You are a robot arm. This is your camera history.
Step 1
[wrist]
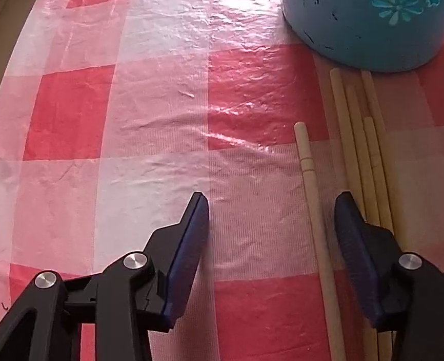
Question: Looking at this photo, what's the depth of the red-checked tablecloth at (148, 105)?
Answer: 15.3 cm

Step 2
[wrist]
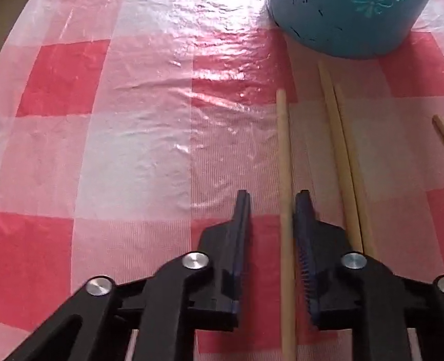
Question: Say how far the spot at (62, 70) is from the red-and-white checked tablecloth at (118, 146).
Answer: 7.0 cm

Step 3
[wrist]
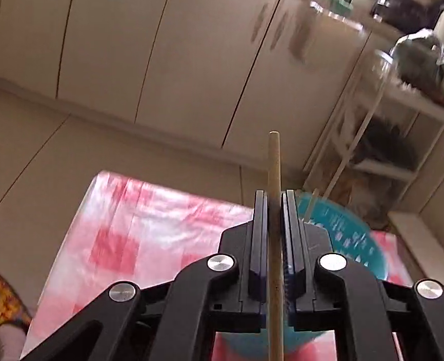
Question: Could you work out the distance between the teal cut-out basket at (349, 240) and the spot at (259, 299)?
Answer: 25.2 cm

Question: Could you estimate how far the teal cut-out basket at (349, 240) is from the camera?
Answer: 29.9 cm

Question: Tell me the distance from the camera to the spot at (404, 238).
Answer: 85.0 cm

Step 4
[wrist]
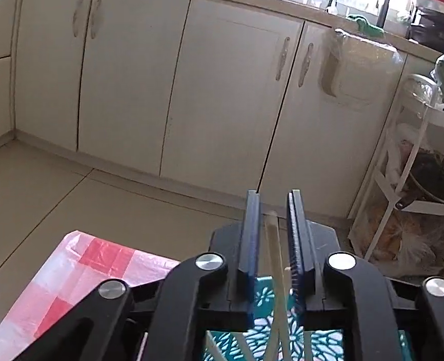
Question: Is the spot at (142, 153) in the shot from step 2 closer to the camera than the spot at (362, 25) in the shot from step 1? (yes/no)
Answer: no

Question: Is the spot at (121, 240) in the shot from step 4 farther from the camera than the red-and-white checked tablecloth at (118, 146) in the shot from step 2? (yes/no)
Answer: yes

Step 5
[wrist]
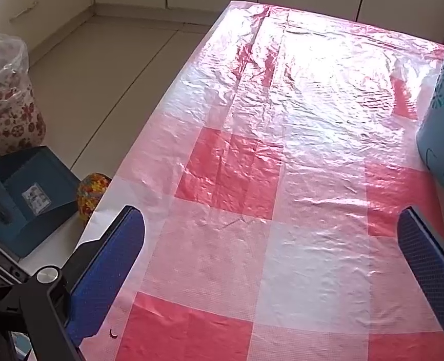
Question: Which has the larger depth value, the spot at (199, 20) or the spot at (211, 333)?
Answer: the spot at (199, 20)

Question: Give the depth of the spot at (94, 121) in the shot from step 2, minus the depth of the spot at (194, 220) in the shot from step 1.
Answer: 4.5 cm

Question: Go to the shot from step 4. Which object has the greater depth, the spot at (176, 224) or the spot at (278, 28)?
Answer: the spot at (176, 224)

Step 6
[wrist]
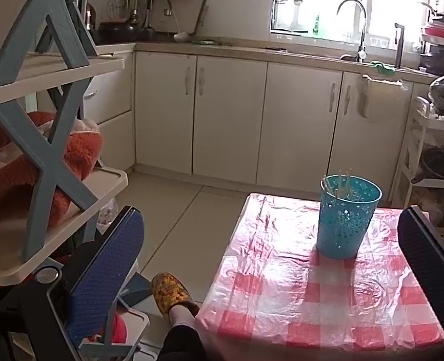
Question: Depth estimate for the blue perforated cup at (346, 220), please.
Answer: 61.2 cm

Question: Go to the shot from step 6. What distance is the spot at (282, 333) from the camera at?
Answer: 48.0 cm

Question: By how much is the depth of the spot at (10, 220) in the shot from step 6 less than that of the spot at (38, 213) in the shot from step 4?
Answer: 65.9 cm

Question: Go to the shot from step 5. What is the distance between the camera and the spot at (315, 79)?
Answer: 24.4 cm

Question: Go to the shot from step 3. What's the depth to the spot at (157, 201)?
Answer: 45.4 cm

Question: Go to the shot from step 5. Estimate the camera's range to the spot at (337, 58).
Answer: 26.6 cm

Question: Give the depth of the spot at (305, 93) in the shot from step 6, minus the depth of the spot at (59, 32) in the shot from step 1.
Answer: 127.9 cm

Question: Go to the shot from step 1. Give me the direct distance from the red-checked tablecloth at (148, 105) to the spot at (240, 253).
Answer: 8.3 cm

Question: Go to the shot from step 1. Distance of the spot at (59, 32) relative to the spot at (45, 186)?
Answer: 10.5 cm

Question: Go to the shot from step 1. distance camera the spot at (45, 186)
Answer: 14.8 cm

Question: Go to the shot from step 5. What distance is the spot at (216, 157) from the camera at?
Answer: 19.1 cm

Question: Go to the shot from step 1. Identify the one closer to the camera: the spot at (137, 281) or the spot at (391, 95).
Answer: the spot at (137, 281)

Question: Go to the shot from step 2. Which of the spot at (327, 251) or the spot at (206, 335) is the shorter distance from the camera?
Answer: the spot at (327, 251)

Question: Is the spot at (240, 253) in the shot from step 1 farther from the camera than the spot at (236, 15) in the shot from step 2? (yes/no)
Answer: no

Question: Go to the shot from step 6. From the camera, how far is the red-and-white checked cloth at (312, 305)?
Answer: 53.7 cm

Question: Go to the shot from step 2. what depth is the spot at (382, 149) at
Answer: 14.0 cm

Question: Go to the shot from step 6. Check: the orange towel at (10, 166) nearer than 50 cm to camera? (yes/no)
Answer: yes

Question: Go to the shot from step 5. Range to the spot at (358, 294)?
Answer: 14.1 cm

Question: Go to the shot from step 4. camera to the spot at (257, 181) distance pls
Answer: 114.5 cm

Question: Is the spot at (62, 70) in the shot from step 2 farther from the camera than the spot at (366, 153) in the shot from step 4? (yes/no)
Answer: no

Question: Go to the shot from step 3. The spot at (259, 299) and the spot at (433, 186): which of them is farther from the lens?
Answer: the spot at (433, 186)

